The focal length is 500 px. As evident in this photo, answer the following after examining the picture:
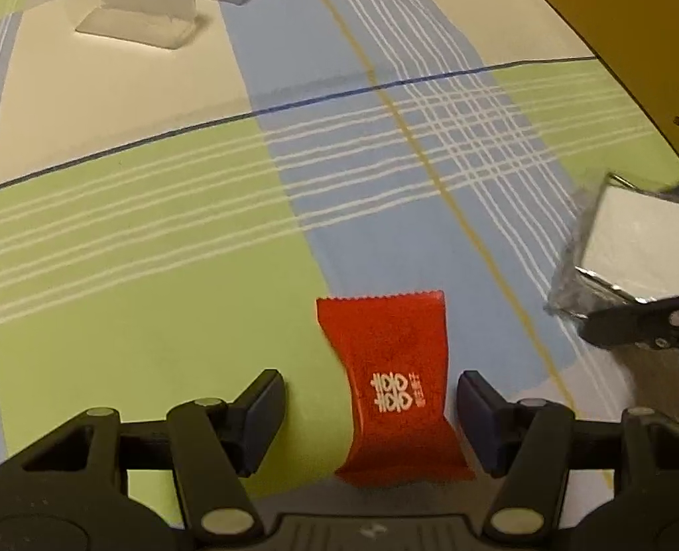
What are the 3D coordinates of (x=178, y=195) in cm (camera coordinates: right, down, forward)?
(-7.5, -3.7, 22.0)

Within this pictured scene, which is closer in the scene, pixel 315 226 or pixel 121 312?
pixel 121 312

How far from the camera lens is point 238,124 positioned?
9.54 inches

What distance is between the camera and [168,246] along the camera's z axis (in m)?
0.208

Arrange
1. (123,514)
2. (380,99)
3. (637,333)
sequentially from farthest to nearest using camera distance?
(380,99)
(637,333)
(123,514)

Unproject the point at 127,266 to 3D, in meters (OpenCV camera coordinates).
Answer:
(-0.092, -0.004, 0.202)

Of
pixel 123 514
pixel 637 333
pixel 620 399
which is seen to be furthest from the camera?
pixel 620 399

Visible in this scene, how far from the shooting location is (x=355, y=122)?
9.83 inches

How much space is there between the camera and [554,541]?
58 millimetres

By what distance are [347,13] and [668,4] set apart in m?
0.210

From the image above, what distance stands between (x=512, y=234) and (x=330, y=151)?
9.7cm

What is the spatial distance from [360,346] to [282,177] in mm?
94

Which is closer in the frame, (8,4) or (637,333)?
(637,333)

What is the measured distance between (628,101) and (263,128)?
0.806ft

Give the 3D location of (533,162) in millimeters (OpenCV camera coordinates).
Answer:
(104, -61, 249)

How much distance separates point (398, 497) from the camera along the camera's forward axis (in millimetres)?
169

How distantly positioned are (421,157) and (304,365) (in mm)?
121

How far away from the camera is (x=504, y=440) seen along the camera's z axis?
111mm

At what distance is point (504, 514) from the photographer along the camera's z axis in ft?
0.206

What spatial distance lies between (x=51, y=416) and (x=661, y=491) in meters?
0.199

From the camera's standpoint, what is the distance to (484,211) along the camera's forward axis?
231mm

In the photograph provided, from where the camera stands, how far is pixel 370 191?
0.755 ft

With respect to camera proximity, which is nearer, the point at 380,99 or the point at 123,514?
the point at 123,514
